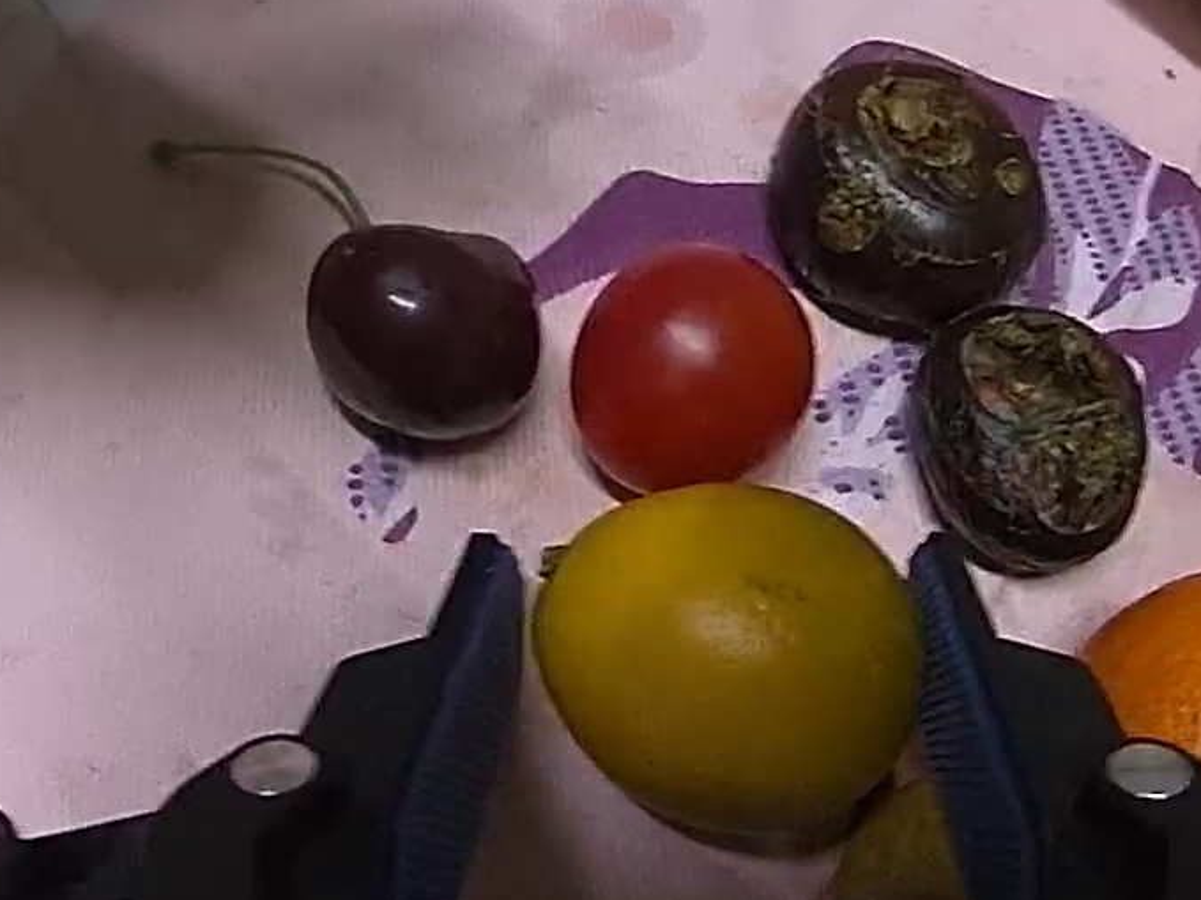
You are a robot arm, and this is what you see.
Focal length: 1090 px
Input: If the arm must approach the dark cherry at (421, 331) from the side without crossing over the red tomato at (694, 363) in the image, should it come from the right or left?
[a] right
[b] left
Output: b
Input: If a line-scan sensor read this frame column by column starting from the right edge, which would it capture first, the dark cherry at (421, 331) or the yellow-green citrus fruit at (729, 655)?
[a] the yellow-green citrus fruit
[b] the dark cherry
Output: a
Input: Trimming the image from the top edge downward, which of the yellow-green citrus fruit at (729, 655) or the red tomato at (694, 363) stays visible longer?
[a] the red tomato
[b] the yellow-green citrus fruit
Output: b
